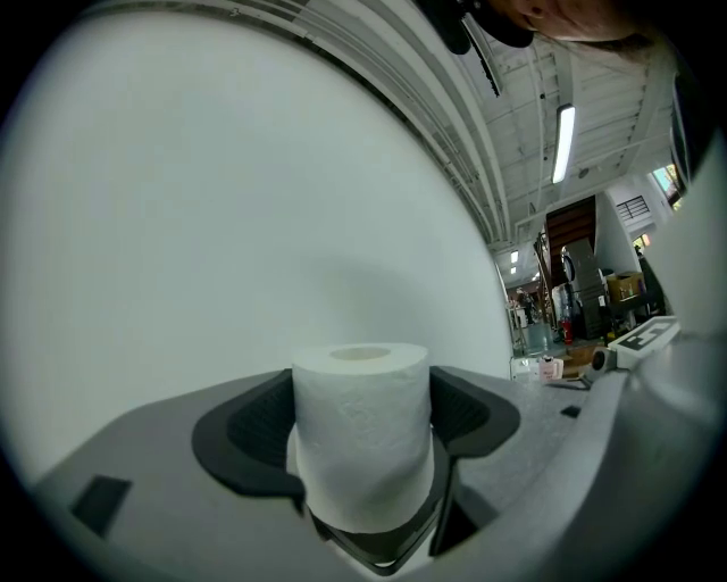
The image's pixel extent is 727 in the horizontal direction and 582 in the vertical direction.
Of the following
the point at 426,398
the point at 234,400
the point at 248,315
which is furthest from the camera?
the point at 248,315

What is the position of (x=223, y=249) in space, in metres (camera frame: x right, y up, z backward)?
(-0.116, 0.032, -0.116)

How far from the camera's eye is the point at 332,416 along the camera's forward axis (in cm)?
6.5

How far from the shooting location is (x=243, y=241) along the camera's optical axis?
0.426ft

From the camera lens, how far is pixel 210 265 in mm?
107

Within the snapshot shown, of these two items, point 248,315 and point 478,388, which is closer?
point 478,388

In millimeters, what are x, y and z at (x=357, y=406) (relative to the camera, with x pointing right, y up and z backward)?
(-3, -49, -63)

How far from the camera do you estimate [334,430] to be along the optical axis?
0.064 meters

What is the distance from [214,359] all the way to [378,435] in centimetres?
11.8

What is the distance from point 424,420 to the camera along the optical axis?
0.070 metres

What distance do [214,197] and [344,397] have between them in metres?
0.190

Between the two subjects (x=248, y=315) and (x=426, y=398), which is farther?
(x=248, y=315)

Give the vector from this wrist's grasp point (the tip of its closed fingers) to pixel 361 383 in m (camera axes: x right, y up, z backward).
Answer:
(-0.009, 0.016, 0.048)

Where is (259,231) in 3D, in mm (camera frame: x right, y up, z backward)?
(-98, 54, -142)

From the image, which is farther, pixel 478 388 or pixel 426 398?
pixel 426 398

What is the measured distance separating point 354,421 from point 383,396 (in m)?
0.017

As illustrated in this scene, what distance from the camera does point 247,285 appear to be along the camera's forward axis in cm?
12.4

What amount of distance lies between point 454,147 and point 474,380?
1.869 metres

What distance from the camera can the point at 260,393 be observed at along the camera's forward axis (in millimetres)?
58

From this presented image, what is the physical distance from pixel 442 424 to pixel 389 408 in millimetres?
27

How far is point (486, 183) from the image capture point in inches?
57.89

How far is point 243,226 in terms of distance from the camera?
0.434 feet

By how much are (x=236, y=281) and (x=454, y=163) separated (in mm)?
2035

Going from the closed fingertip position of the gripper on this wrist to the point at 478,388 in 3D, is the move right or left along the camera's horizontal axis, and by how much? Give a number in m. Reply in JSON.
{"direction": "right", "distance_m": 0.037}

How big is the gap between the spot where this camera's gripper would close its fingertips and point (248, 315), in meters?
0.104

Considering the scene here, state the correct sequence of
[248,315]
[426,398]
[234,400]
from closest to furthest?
[234,400]
[426,398]
[248,315]
